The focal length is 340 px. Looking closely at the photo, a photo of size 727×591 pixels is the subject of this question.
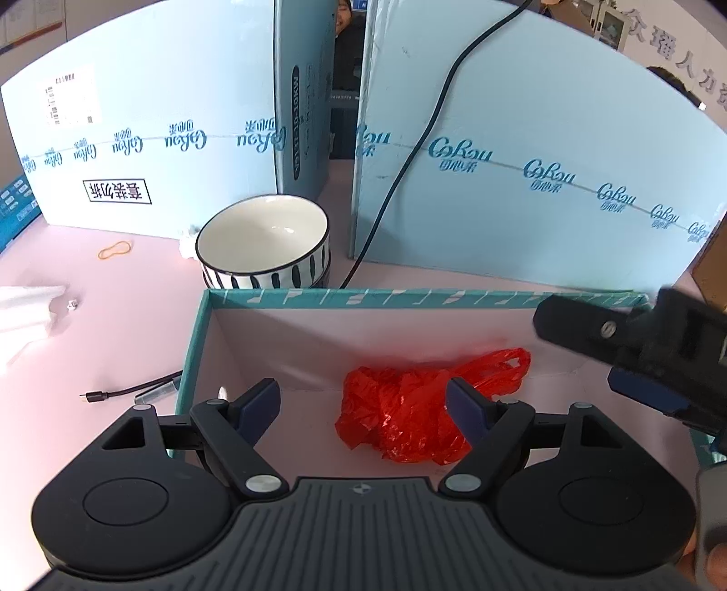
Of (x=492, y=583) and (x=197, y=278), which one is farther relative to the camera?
(x=197, y=278)

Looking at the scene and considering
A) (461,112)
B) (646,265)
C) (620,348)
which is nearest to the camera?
(620,348)

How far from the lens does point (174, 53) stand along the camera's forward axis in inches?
7.57

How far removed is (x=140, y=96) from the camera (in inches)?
8.81

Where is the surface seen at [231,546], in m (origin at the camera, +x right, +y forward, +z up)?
(-0.021, 0.042, -0.039)

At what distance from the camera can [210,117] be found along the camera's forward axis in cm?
24.1

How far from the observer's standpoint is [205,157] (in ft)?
0.896

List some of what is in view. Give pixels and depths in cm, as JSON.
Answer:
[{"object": "teal box", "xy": [409, 297], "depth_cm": 17.8}, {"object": "crumpled red plastic bag", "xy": [417, 409], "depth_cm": 18.3}]

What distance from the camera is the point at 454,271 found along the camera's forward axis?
35.2 centimetres

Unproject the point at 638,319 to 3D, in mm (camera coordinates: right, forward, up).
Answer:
(78, 72, -4)

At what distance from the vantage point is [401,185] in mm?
279

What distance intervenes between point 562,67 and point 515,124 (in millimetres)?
67

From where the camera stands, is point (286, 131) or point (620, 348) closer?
point (620, 348)

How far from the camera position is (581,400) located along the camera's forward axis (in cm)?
26.3

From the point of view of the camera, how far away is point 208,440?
7.4 cm

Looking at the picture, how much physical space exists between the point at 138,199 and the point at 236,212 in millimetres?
159

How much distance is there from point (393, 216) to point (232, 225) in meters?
0.147

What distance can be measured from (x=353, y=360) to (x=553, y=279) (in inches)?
10.44
